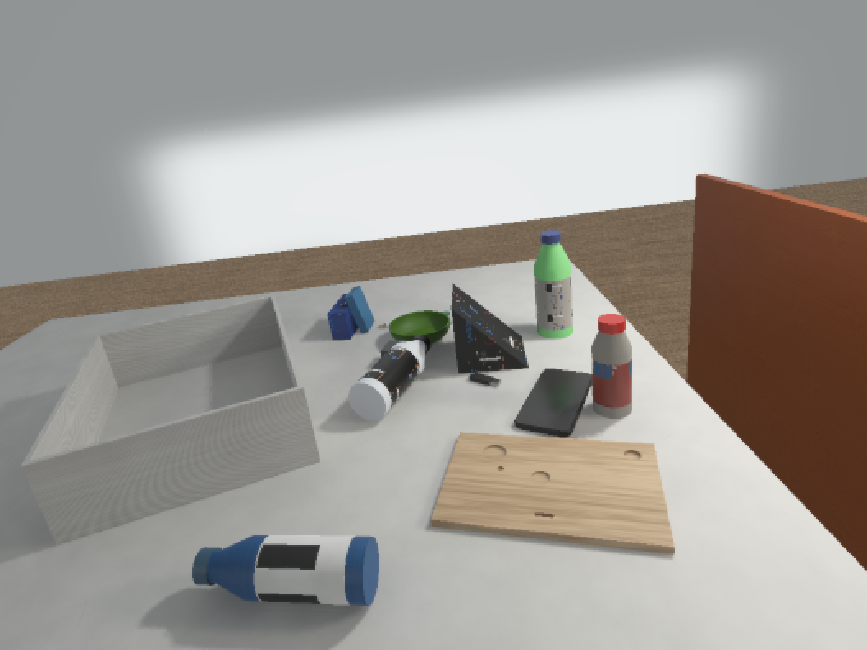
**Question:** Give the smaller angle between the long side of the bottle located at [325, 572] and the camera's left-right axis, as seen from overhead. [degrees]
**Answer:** about 7°

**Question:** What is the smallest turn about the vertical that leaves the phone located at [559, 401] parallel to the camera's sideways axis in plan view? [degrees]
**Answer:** about 64°

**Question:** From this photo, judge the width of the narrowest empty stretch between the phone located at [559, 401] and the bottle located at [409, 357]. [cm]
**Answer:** about 15.5cm

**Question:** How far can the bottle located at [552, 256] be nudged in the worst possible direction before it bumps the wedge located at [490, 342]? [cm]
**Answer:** about 2.7cm

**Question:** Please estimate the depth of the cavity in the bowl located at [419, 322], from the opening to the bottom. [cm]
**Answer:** about 2.7cm

